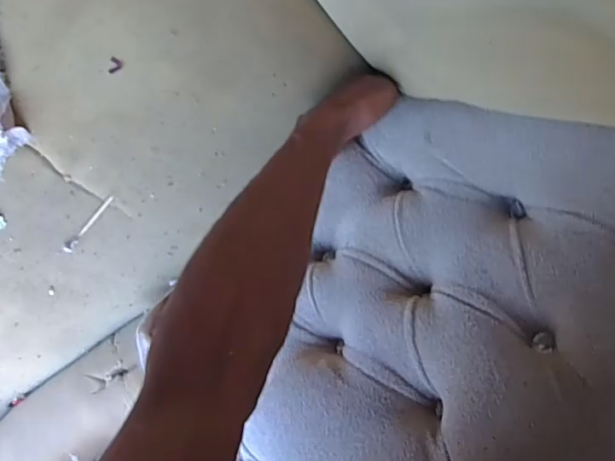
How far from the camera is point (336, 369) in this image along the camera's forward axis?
1.464 ft

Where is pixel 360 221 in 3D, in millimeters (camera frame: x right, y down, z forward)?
(51, -9, 504)

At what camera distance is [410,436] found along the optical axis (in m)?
0.373

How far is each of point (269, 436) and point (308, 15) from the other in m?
0.382

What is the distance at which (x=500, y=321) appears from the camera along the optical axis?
1.189ft

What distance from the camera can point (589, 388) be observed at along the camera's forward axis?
294 mm

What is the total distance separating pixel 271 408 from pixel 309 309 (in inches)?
3.98

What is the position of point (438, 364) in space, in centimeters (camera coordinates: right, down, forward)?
(9.8, 10.3, 38.0)

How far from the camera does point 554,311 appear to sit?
340 mm

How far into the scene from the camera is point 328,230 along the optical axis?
54.1cm

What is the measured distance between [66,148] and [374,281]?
300mm

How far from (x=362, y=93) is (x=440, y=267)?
0.164 meters

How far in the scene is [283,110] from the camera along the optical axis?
0.481 m

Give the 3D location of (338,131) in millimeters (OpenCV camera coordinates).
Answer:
(26, -81, 425)

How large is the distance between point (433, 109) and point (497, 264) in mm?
151

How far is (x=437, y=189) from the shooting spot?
0.454 metres

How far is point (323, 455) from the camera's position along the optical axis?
0.407 meters
